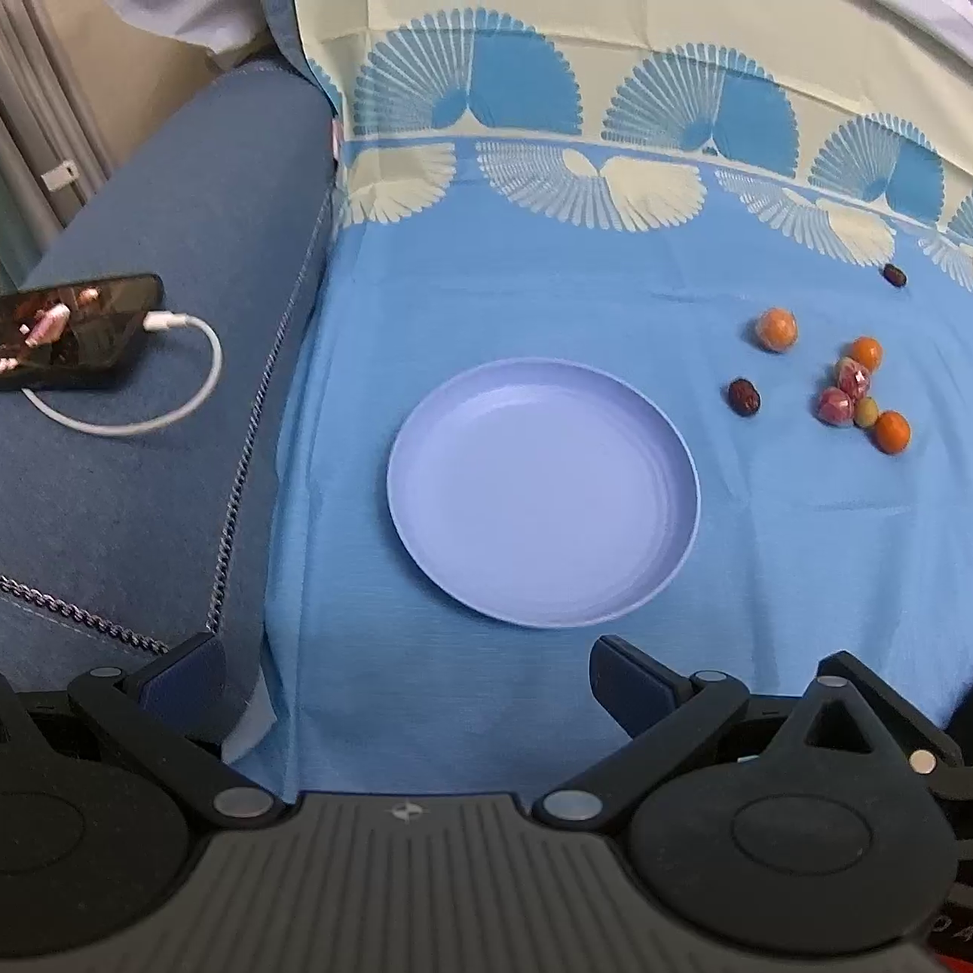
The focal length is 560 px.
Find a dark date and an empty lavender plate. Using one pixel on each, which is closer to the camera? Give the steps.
Dark date: pixel (745, 396), depth ≈ 37.0 cm
Empty lavender plate: pixel (675, 520), depth ≈ 32.8 cm
Depths: 32.8 < 37.0
Closer to the camera: empty lavender plate
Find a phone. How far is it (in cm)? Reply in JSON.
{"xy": [44, 333], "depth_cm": 24.9}
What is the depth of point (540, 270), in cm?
48.1
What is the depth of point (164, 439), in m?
0.269
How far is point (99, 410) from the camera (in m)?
0.244
